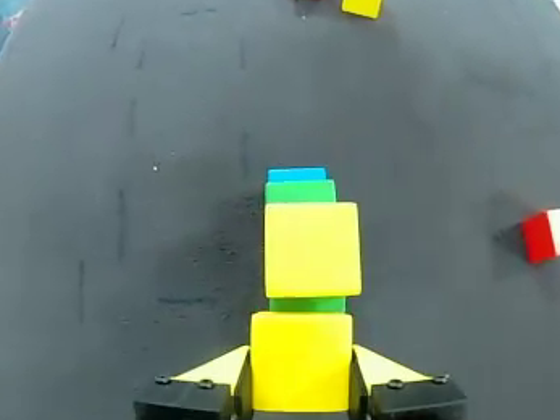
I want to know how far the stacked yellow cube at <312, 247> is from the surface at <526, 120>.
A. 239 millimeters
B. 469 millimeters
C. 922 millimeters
A.

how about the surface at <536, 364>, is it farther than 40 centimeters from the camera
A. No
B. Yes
A.

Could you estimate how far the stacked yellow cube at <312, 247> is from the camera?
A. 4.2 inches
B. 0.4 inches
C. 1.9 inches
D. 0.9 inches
A.

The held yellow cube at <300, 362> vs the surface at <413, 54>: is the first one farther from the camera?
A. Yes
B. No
B.

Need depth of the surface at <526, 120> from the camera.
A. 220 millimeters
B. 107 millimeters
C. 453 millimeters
A.

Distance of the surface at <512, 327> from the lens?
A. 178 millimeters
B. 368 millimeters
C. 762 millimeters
A.

